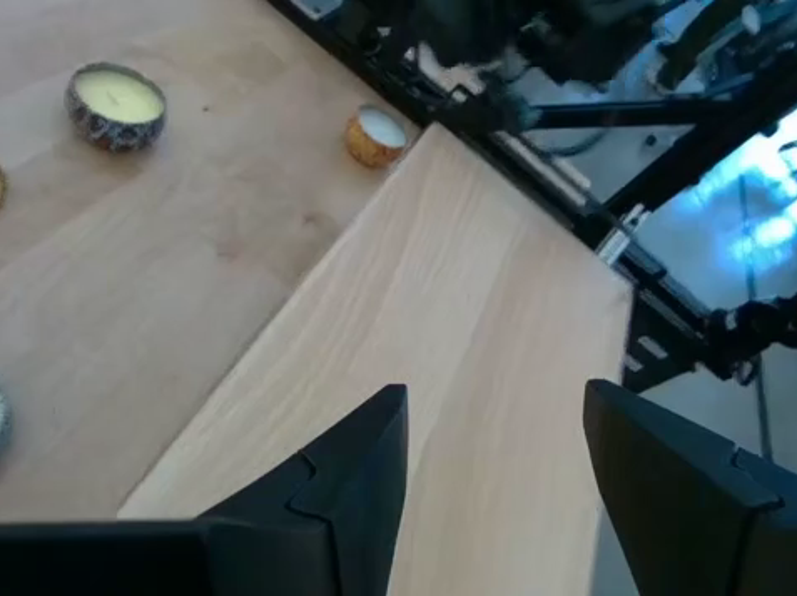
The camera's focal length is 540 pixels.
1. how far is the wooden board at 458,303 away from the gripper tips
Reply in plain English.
The fingertips are 20.1 cm from the wooden board at 458,303.
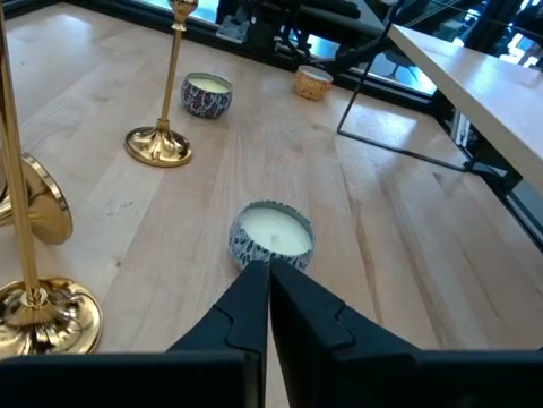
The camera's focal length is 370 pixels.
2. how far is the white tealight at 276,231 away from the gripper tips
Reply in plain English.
The fingertips are 16.2 cm from the white tealight at 276,231.
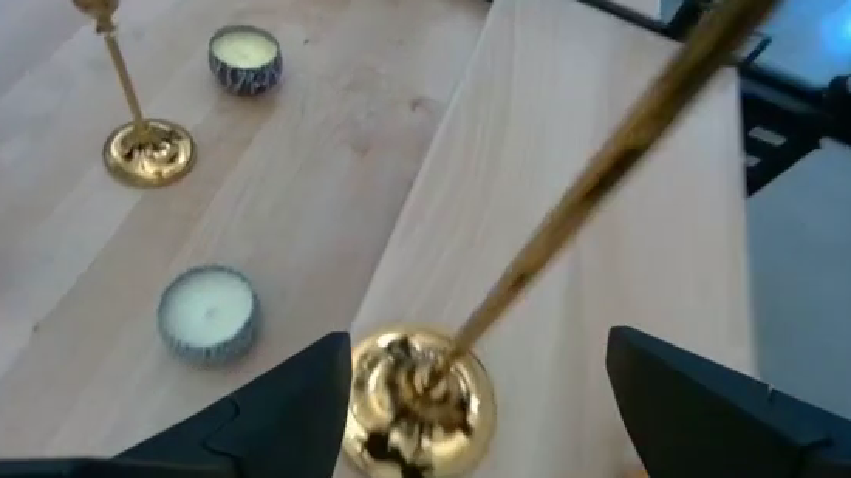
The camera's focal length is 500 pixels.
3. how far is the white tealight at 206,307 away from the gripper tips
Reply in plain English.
The fingertips are 26.5 cm from the white tealight at 206,307.
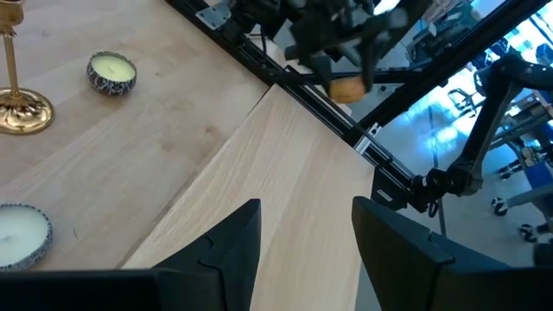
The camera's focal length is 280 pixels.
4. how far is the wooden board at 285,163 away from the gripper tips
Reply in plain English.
The fingertips are 21.4 cm from the wooden board at 285,163.
